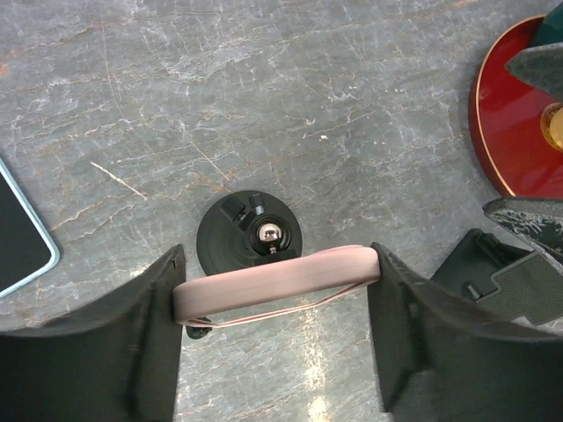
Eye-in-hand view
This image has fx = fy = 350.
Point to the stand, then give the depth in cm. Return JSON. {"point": [224, 251], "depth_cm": 35.8}
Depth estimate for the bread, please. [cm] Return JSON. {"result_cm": null}
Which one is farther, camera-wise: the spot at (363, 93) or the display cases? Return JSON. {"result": null}
